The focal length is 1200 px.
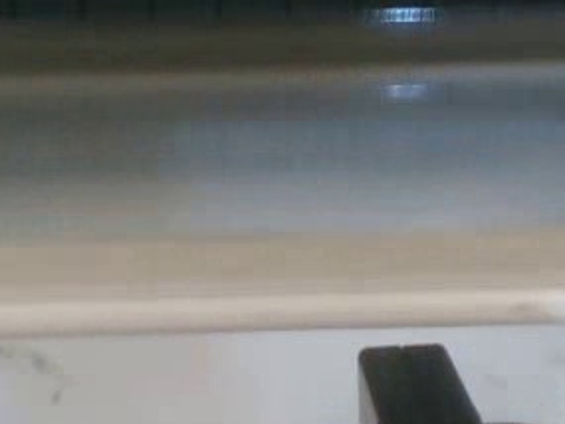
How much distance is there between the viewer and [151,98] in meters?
0.449

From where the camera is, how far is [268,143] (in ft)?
1.506

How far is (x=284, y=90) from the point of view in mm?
450

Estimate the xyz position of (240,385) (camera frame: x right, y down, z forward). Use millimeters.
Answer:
(-15, 64, 442)

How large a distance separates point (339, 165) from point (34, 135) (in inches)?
4.64

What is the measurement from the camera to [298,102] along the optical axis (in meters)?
0.455

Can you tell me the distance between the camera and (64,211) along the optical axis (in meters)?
0.450

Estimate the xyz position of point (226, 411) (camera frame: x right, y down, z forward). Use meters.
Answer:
(-0.020, 0.073, 0.439)

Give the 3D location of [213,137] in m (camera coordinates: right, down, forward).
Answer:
(-0.027, -0.029, 0.459)

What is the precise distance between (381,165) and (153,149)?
0.087 m

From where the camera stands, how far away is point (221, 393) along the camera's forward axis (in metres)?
0.440

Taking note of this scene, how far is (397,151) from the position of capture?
45.8 cm

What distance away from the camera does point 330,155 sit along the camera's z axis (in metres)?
0.458

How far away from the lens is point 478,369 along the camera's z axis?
45.0cm
